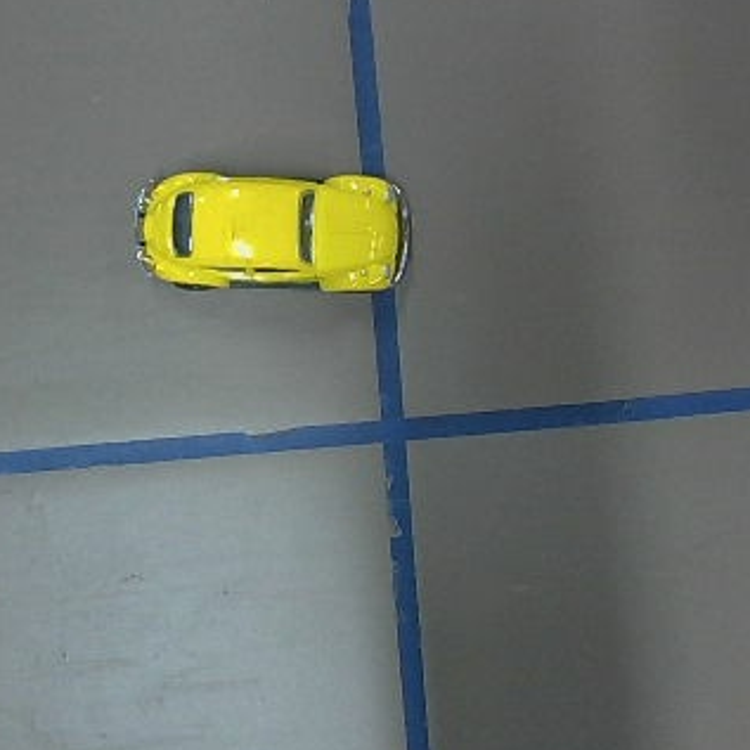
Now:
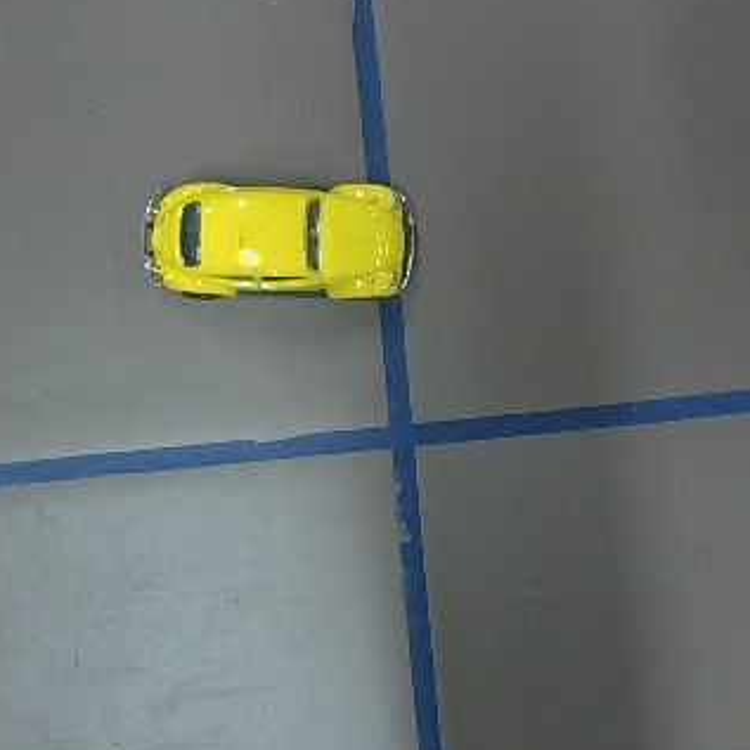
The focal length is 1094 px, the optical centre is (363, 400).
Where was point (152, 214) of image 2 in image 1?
[144, 203]
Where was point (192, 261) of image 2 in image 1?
[184, 251]
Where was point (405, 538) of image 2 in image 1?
[396, 533]
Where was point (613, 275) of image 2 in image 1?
[608, 271]
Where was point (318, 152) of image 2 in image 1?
[313, 144]
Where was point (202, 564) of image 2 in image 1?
[191, 556]
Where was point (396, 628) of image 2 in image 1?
[385, 623]
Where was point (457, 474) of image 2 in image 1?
[448, 469]
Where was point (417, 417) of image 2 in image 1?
[409, 412]
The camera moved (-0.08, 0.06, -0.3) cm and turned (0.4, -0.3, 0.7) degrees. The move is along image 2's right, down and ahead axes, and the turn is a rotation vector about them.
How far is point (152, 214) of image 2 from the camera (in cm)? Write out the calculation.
Same point in image 1: (144, 203)
Lens distortion: small
Corrected for the turn = (144, 203) rotated by (-0.4, 0.3, -0.7) degrees = (148, 214)
Disparity in x = 148 - 152 = -4 px, too small to triangulate
Estimated depth ~ 47.2 cm
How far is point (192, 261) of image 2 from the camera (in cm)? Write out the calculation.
Same point in image 1: (184, 251)
Lens distortion: small
Corrected for the turn = (184, 251) rotated by (-0.4, 0.3, -0.7) degrees = (188, 261)
Disparity in x = 188 - 192 = -4 px, too small to triangulate
Estimated depth ~ 45.5 cm
